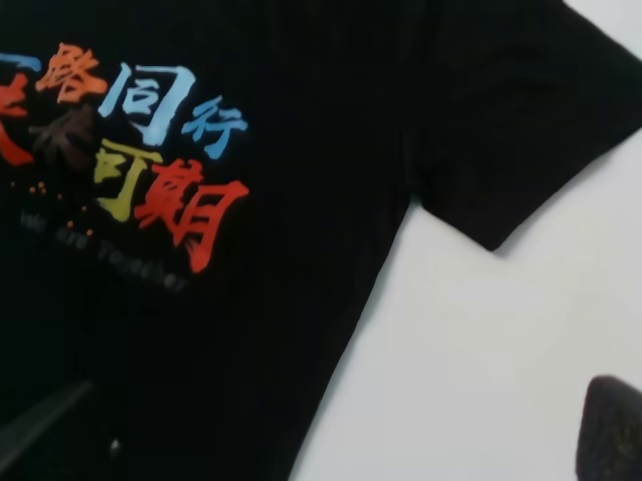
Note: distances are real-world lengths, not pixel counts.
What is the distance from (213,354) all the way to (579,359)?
22.9 cm

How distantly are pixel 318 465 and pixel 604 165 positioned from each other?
270 millimetres

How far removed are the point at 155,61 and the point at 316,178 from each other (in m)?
0.151

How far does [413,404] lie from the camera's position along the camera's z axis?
1.245 ft

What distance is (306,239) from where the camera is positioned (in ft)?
1.340

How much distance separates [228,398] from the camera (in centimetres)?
38.4

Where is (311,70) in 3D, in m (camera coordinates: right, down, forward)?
(-0.008, -0.124, 0.442)

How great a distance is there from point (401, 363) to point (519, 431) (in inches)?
3.14

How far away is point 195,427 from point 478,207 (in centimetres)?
23.0

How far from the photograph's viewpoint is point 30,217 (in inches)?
16.68

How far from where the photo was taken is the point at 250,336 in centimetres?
39.4

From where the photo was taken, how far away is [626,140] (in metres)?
0.417

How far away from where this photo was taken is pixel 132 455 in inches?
14.97

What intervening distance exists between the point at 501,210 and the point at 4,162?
0.344m

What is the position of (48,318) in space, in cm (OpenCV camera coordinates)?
(-18.0, 5.0, 40.5)

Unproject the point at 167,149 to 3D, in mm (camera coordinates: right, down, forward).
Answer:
(-109, -65, 430)

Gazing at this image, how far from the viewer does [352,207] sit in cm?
41.2

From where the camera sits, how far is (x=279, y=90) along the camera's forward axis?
439 mm
